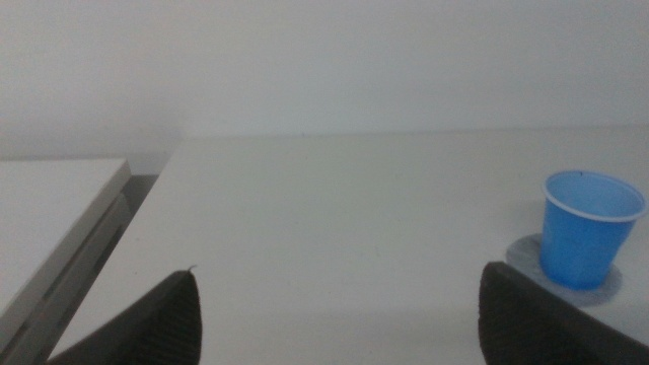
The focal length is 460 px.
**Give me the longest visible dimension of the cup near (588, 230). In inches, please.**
I make the cup near (588, 230) about 3.6 inches.

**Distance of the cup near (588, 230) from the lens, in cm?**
Depth: 32.2 centimetres.

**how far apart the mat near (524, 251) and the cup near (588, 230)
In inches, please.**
I get 3.5 inches.

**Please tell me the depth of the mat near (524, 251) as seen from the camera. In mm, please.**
Approximately 406 millimetres.

